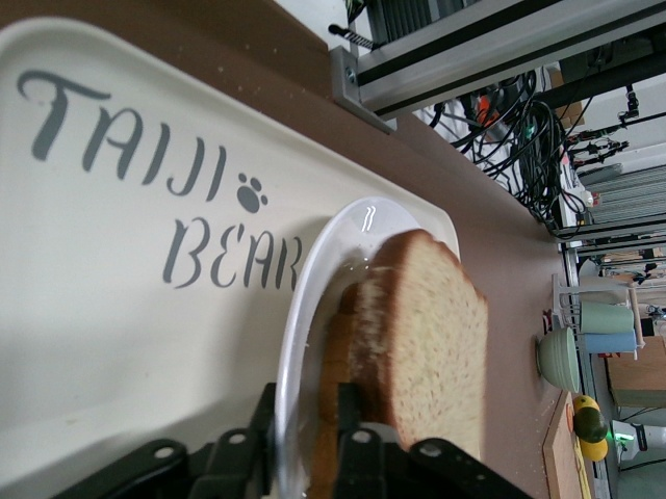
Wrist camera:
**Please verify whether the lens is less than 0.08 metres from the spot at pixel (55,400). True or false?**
false

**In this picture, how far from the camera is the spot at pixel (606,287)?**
1.030 metres

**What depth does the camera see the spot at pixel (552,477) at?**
0.678 metres

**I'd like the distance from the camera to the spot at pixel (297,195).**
0.229 metres

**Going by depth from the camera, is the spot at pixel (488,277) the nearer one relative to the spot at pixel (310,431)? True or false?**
false

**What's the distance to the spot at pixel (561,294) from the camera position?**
1.077 metres

